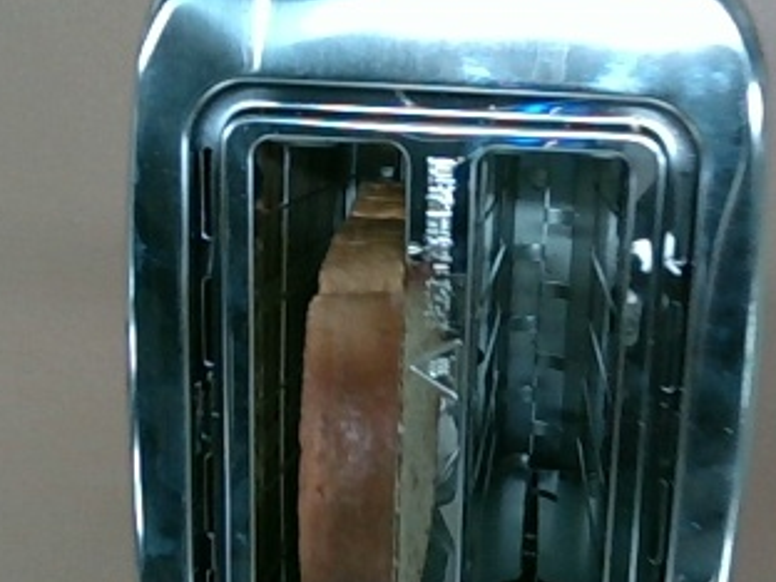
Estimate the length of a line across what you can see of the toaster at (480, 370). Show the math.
True span ≈ 15.0 cm
Edge pixels: (131, 363), (752, 377)
Span in the image = √((752 - 131)² + (377 - 363)²) = 621 px
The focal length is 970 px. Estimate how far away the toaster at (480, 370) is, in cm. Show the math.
Distance from the camera = focal length × true span / span in the image = 970 × 15.0 / 621 = 23.4 cm
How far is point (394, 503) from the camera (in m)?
0.197
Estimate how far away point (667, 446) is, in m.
0.233
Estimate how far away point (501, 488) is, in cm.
26.8
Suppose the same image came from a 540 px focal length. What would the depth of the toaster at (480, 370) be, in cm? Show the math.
Distance from the camera = focal length × true span / span in the image = 540 × 15.0 / 621 = 13.0 cm
